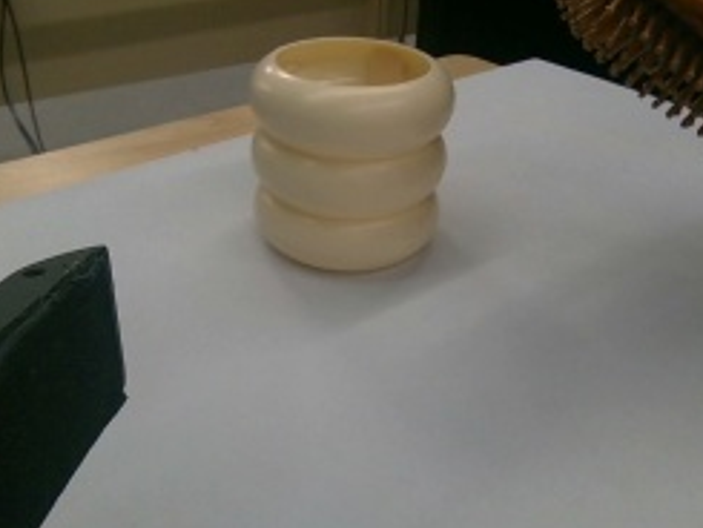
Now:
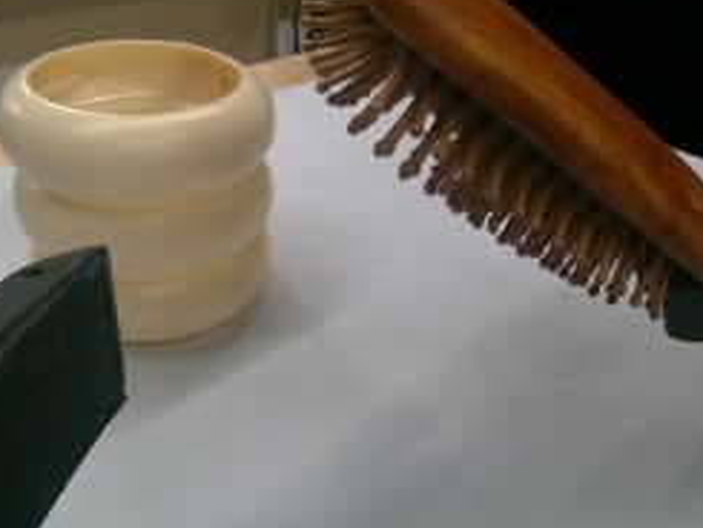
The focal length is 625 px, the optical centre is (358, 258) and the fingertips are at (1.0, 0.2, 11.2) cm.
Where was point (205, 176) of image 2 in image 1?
[408, 136]
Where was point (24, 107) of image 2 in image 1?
[272, 83]
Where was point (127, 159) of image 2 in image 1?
[354, 119]
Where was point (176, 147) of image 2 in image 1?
[390, 112]
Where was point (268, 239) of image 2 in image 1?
[437, 201]
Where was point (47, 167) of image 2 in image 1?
[291, 127]
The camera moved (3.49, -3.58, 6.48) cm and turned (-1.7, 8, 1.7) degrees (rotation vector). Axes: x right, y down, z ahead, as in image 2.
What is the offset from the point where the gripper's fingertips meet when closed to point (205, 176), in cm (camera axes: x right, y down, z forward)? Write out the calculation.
In image 1: (408, 136)
Lens distortion: small
With the camera's turn undone = (408, 136) rotated by (1.7, -8, -1.7) degrees = (317, 117)
Disparity in x = 317 - 205 = 112 px
Pixels from centre = 317 - 358 = -41 px
Depth = (focal length * move right - pixels from centre * move ahead) / disparity = (625 * 3.49 - (-41) * 6.48) / 112 = (2181.25 - (-265.68)) / 112 = 2446.93 / 112 = 21.8 cm
Right of the camera = (x - centre x) * depth / focal length = (205 - 358) * 21.8 / 625 = -5.3 cm
Down from the camera = (y - centre y) * depth / focal length = (176 - 258) * 21.8 / 625 = -2.9 cm
Offset = (right, down, depth) - fingertips = (-5.3, -2.9, 21.8) - (1.0, 0.2, 11.2) = (-6.3, -3.1, 10.6) cm
Would closing now pinch that exact spot? no
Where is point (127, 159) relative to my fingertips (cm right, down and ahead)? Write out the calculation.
In image 1: (354, 119)
Lens distortion: small
With the camera's turn undone = (354, 119) rotated by (1.7, -8, -1.7) degrees = (261, 99)
Disparity in x = 261 - 127 = 134 px
Pixels from centre = 261 - 358 = -97 px
Depth = (focal length * move right - pixels from centre * move ahead) / disparity = (625 * 3.49 - (-97) * 6.48) / 134 = (2181.25 - (-628.56)) / 134 = 2809.81 / 134 = 21.0 cm
Right of the camera = (x - centre x) * depth / focal length = (127 - 358) * 21.0 / 625 = -7.8 cm
Down from the camera = (y - centre y) * depth / focal length = (159 - 258) * 21.0 / 625 = -3.3 cm
Offset = (right, down, depth) - fingertips = (-7.8, -3.3, 21.0) - (1.0, 0.2, 11.2) = (-8.8, -3.5, 9.8) cm
Would closing now pinch that exact spot? no
